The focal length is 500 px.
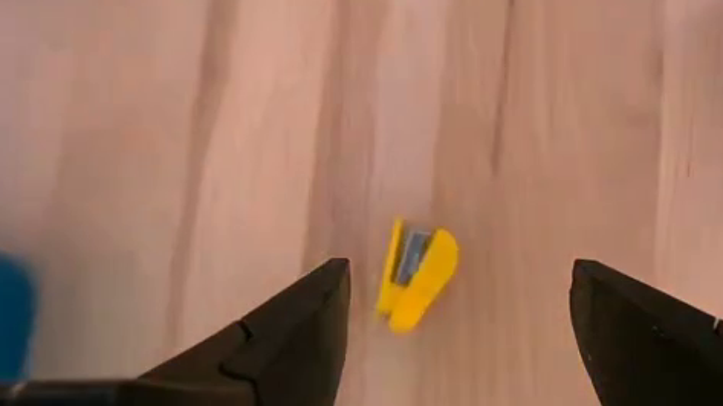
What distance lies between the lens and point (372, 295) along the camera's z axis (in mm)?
192

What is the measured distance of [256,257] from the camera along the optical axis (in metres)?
0.194

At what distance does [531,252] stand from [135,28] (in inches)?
7.06

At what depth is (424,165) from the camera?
0.642ft

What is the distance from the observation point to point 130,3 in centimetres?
20.0

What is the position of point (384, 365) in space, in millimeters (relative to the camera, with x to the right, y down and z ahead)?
(9, 62, 191)

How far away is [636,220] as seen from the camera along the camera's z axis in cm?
19.4

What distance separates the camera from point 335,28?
19.9 cm

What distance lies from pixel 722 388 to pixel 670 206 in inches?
6.39

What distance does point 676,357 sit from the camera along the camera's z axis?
0.066m

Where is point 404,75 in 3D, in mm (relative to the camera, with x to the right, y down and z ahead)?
(18, -52, 198)

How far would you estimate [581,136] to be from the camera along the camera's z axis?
0.196 metres

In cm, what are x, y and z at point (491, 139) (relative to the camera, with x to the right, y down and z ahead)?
(5.3, -2.6, 19.6)

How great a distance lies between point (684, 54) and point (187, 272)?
223mm

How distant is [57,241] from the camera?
19.5 cm

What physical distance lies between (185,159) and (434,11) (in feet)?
0.379

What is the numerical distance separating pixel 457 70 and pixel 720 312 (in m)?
0.148

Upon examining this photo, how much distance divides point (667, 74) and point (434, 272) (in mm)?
133
